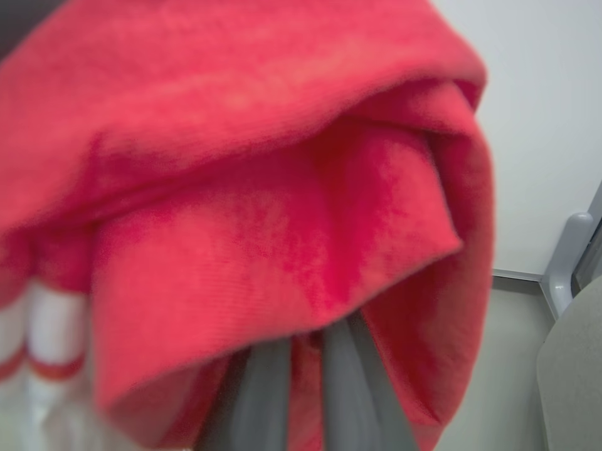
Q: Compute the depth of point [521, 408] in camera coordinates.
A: Its depth is about 0.498 m.
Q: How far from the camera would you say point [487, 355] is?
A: 0.584 m.
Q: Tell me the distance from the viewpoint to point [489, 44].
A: Estimated at 0.444 m.
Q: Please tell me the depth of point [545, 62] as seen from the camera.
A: It's about 0.432 m away.
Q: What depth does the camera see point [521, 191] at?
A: About 0.549 m from the camera.
